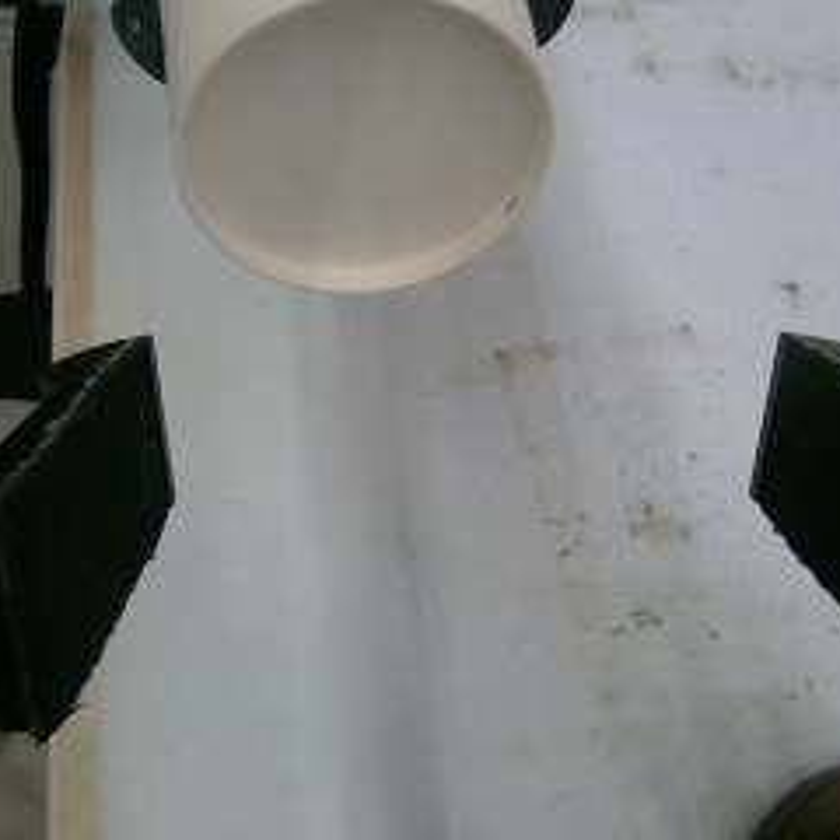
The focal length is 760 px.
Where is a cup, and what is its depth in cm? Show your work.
Position in the image: (358, 124)
Endpoints: (173, 147), (551, 147)
Span in the image = 551 - 173 = 378 px
Actual span ≈ 5.2 cm
Distance from the camera = focal length * actual span / span in the image = 760 * 5.2 / 378 = 10.5 cm
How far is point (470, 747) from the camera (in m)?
0.21
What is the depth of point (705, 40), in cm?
35.3
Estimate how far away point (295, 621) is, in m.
0.23
